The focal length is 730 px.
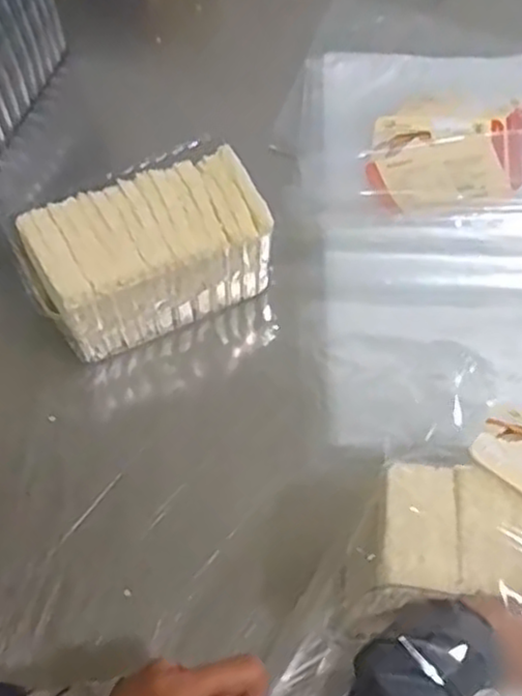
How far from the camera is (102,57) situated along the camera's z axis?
0.891m

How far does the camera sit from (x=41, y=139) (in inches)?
33.04

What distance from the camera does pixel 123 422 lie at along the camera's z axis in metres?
0.662

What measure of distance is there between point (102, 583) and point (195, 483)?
0.375ft

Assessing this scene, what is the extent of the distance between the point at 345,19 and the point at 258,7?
97mm

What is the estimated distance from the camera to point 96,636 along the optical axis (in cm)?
55.9

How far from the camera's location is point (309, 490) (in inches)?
24.10

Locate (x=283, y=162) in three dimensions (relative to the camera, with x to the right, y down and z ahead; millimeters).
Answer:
(24, -178, 769)

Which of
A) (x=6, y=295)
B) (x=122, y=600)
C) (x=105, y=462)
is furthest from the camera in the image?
(x=6, y=295)

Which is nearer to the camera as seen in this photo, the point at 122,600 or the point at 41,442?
the point at 122,600

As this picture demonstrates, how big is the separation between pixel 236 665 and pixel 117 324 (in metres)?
0.362

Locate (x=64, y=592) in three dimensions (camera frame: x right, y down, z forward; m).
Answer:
(-0.160, 0.200, 0.581)

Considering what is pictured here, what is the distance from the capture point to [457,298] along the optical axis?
0.685 metres

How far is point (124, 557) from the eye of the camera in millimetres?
596

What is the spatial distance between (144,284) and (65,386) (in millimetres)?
127

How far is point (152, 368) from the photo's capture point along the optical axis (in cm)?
68.3

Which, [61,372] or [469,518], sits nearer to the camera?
[469,518]

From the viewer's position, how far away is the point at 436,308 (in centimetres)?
68.5

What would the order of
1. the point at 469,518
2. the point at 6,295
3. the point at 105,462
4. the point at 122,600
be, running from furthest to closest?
1. the point at 6,295
2. the point at 105,462
3. the point at 122,600
4. the point at 469,518

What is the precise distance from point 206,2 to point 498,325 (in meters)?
0.508

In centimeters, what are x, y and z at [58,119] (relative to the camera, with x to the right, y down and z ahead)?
(-21.2, -23.4, 84.8)

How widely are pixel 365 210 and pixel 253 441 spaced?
9.88 inches

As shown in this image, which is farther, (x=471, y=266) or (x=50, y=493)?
(x=471, y=266)
